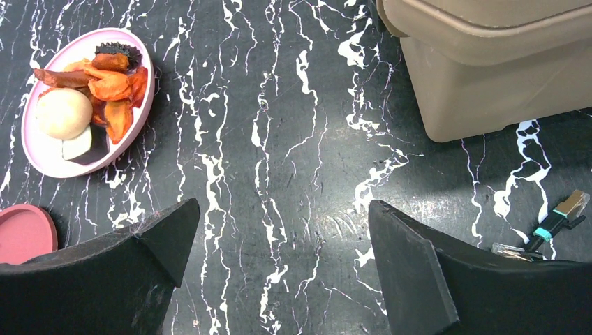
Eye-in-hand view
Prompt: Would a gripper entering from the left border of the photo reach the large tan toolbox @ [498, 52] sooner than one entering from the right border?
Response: no

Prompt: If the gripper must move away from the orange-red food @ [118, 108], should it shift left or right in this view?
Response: right

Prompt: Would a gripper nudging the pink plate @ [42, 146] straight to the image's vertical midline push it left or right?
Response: right

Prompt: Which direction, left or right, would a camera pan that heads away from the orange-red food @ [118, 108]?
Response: right

